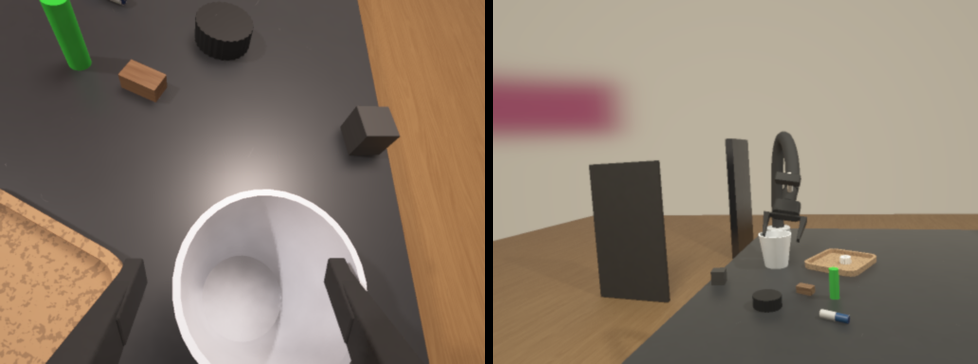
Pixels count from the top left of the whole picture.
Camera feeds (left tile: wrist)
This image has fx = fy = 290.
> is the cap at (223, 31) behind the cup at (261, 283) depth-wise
Yes
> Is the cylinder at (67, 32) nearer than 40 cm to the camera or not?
Yes
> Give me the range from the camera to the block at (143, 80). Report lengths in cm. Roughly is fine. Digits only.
25
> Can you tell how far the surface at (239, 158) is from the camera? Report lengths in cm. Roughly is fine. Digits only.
25
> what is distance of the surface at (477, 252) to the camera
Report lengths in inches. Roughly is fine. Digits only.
39
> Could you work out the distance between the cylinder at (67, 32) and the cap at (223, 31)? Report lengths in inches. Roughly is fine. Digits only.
5
